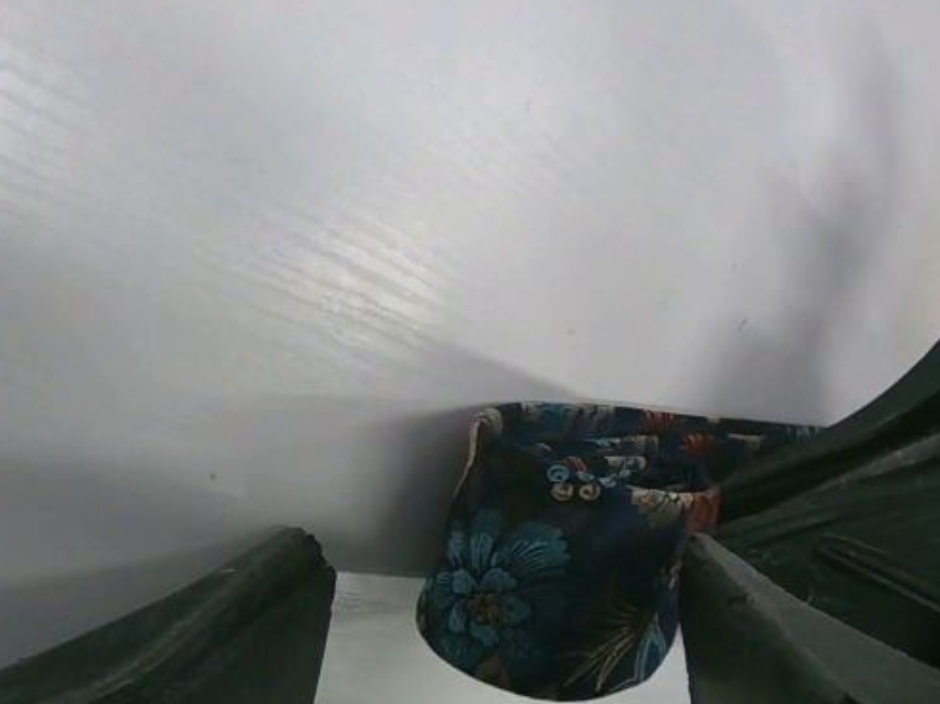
Distance from the fingertips to the fabric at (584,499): 0.7 inches.
